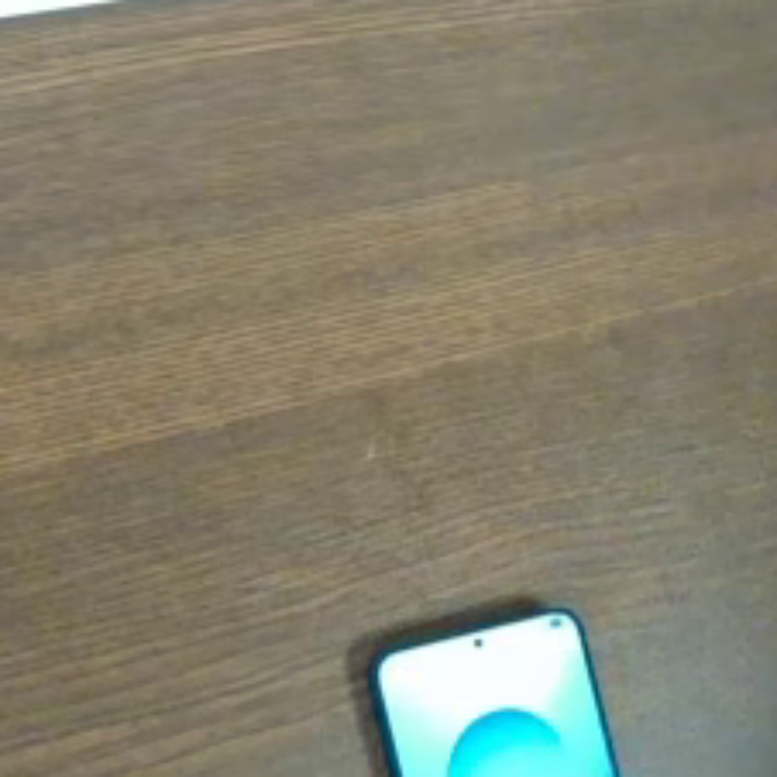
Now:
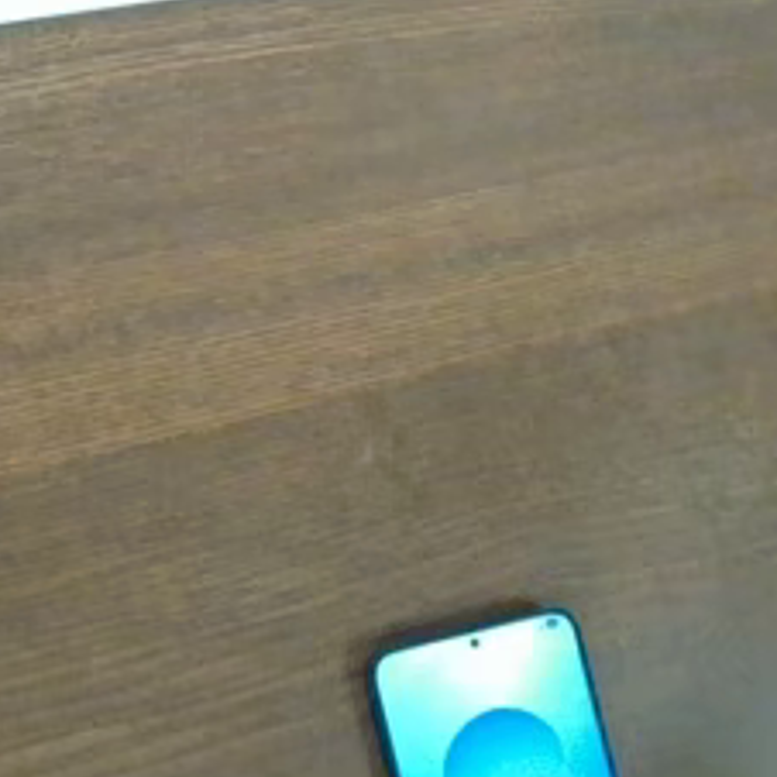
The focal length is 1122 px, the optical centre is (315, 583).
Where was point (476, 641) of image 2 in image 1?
[479, 640]
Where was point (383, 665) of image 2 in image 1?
[386, 664]
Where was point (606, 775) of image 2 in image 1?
[610, 775]
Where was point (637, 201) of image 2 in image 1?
[642, 197]
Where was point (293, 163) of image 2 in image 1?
[296, 159]
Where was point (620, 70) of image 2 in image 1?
[625, 66]
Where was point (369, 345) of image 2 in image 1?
[372, 343]
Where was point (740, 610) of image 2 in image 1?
[745, 609]
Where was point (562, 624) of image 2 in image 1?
[565, 623]
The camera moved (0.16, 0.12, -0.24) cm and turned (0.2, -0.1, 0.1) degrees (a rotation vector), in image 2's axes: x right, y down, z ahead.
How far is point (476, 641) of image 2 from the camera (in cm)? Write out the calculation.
Match in image 1: (479, 640)
Lens distortion: small
Without the rotation = (479, 640) rotated by (-0.2, 0.1, -0.1) degrees = (481, 644)
Shift in x = 481 - 476 = 5 px, too small to triangulate
Depth by eye: about 37.2 cm
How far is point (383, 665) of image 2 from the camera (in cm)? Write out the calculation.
Match in image 1: (386, 664)
Lens distortion: small
Without the rotation = (386, 664) rotated by (-0.2, 0.1, -0.1) degrees = (388, 668)
Shift in x = 388 - 383 = 5 px, too small to triangulate
Depth by eye: about 36.5 cm
